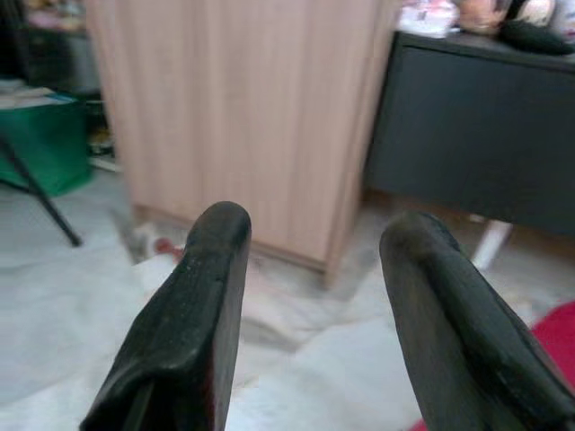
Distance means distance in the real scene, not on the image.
(1) What's the as-the-crow-flies distance from the spot at <108, 44> to the spot at <187, 46>?
Solution: about 182 mm
(2) Determine whether the spot at <171, 156> or the spot at <108, 44> is closer to the camera.
Solution: the spot at <108, 44>
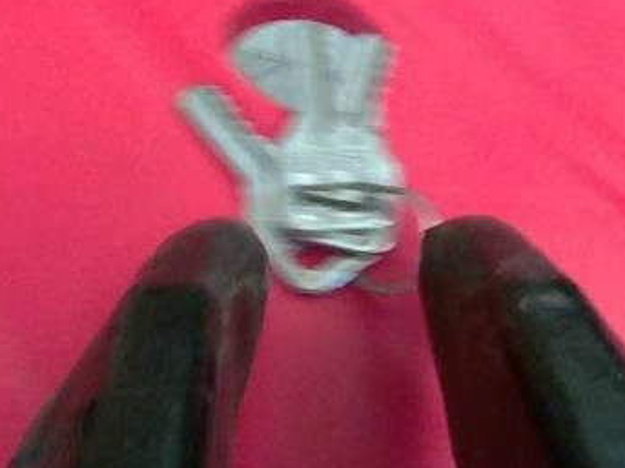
(3) What's the as-the-crow-flies distance from the spot at <28, 323> to the spot at <314, 239>?
Solution: about 45 mm
